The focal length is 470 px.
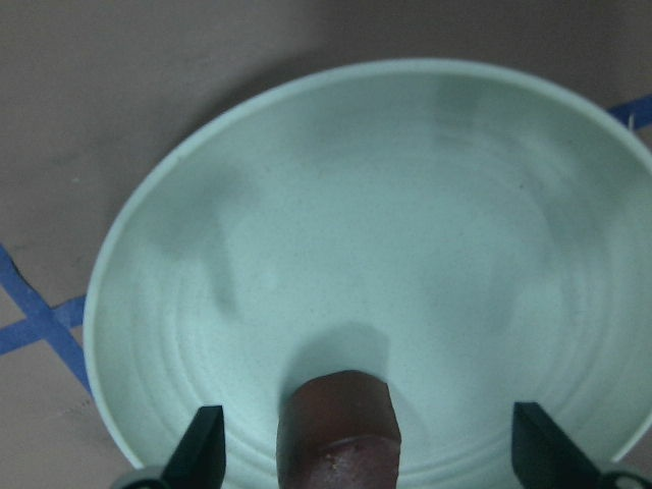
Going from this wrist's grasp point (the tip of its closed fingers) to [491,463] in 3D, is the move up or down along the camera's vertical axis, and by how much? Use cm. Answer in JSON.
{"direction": "down", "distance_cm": 3.6}

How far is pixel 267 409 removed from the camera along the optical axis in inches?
7.42

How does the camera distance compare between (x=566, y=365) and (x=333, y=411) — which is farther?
(x=566, y=365)

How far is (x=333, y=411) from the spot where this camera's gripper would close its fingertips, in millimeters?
11

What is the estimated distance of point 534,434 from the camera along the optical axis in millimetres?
127

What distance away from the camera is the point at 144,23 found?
129 mm

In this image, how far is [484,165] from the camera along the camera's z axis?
0.147 metres

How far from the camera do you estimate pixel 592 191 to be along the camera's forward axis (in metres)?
0.146

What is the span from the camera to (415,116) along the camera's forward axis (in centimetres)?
13.4

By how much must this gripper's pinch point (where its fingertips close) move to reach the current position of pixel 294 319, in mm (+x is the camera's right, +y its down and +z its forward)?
(-25, -31, 10)

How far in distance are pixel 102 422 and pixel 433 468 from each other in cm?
14.2

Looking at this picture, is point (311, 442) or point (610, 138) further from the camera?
point (311, 442)

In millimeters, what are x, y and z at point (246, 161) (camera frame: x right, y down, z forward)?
(-25, -24, 137)

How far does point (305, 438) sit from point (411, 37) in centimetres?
13.2

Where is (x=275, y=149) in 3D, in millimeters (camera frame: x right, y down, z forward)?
(-16, -27, 137)

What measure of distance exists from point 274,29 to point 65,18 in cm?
5.7

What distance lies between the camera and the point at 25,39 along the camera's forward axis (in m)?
0.129

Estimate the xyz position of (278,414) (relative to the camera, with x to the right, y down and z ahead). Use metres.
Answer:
(-0.021, 0.069, 0.190)

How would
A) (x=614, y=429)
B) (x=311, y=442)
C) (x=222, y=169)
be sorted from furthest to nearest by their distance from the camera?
(x=614, y=429) → (x=311, y=442) → (x=222, y=169)

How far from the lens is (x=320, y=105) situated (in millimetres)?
124

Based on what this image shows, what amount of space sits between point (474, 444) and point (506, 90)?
151 millimetres

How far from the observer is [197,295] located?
0.533 ft

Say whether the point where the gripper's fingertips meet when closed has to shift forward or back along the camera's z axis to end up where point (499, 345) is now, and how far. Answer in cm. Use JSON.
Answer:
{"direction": "forward", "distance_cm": 2.0}

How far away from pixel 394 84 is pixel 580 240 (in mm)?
88

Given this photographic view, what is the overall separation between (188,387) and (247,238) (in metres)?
0.066

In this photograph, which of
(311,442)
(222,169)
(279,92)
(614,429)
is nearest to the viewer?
(279,92)
